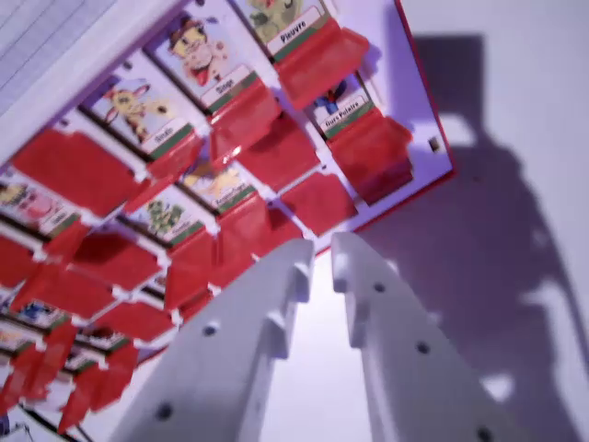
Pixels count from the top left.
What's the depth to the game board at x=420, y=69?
approximately 123 millimetres
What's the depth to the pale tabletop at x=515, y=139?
approximately 163 millimetres
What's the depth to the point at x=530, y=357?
approximately 166 millimetres
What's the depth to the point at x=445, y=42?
approximately 168 millimetres
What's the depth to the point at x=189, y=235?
approximately 160 millimetres
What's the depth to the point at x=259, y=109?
approximately 104 millimetres
